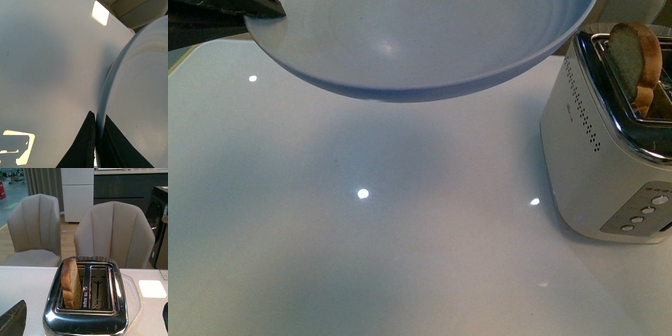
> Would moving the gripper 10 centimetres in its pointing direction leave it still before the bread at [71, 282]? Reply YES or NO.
YES
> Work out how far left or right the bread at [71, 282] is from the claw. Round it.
I'd say 3 centimetres to the left.
